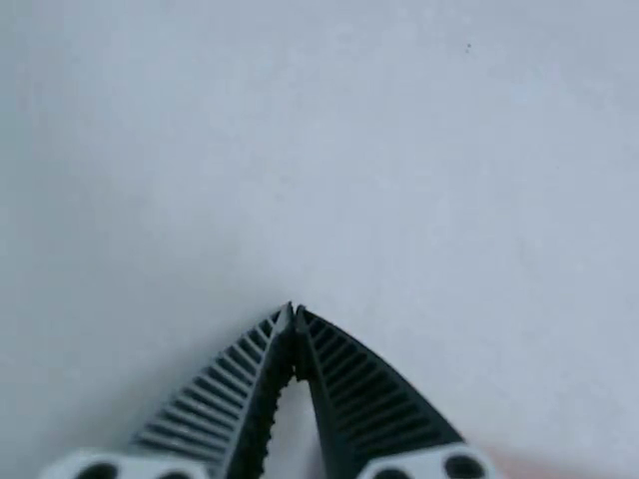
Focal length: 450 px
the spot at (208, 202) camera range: 139 mm.
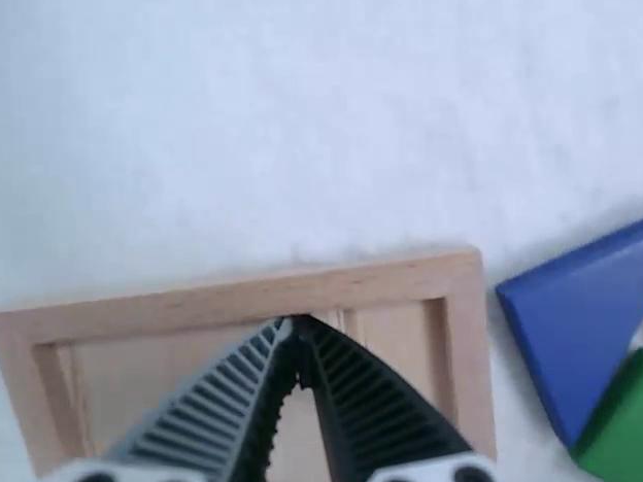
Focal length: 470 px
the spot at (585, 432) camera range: 126 mm.
